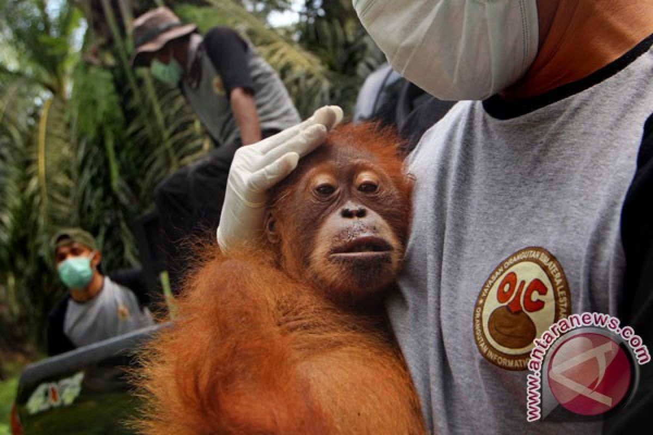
Hey, which is nearer the camera, the man wearing green mask at x=220, y=110 or the beige bucket hat at x=156, y=32?
That's the man wearing green mask.
